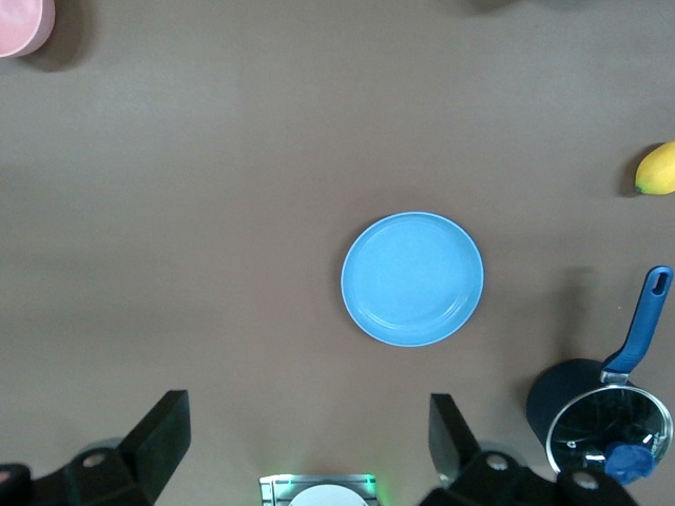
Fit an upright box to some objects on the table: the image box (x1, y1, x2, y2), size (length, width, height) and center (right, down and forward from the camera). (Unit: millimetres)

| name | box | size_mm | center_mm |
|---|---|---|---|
| blue plate | [342, 212, 484, 347] | [196, 192, 16] | [107, 40, 585] |

